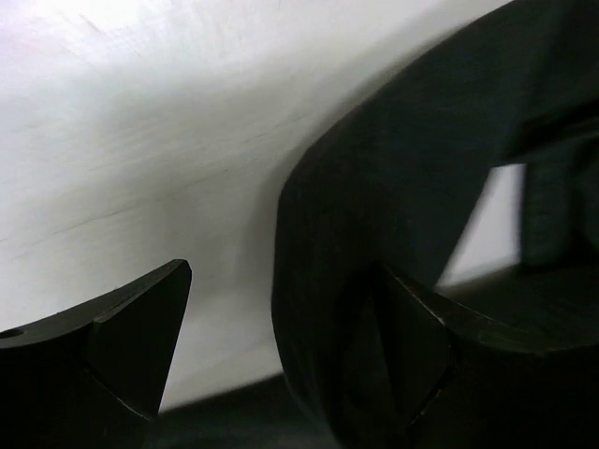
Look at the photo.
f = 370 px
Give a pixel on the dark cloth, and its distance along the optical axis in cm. <393, 179>, 17.2 centimeters
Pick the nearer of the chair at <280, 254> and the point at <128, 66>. This photo doesn't show any chair.
